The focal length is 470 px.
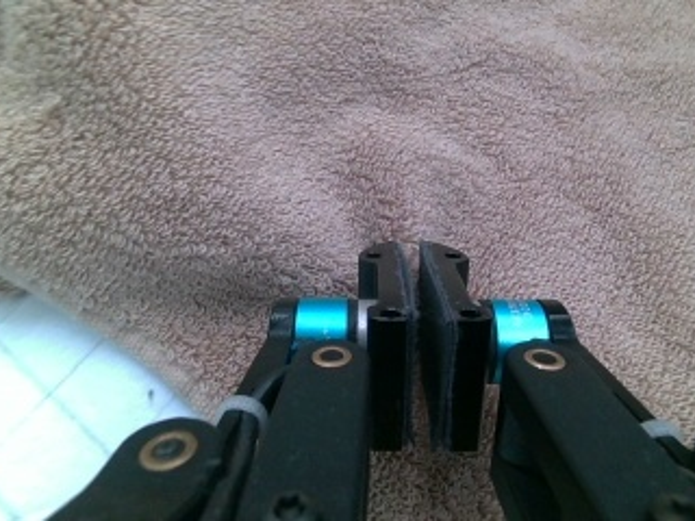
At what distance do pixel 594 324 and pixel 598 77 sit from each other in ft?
0.354

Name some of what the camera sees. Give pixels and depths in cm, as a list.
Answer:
- towel (509, 153): 14.7 cm

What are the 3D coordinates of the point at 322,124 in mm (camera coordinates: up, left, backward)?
(39, 7, -135)

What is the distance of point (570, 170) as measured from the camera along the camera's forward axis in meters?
0.146

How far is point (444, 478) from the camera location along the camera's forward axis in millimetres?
88

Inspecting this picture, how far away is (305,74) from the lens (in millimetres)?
143

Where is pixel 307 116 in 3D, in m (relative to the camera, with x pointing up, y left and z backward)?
(0.041, 0.011, -0.135)

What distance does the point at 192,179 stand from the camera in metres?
0.113

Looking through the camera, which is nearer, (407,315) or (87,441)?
(407,315)

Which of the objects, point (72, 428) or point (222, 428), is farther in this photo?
point (72, 428)

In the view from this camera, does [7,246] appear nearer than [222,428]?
No

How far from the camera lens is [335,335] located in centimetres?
8.1

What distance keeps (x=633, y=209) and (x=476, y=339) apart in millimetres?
95

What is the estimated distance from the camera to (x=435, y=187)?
0.132 metres

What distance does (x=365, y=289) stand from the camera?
95mm

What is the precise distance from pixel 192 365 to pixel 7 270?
43mm

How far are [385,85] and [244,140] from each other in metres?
0.055

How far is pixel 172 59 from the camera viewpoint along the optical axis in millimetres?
134
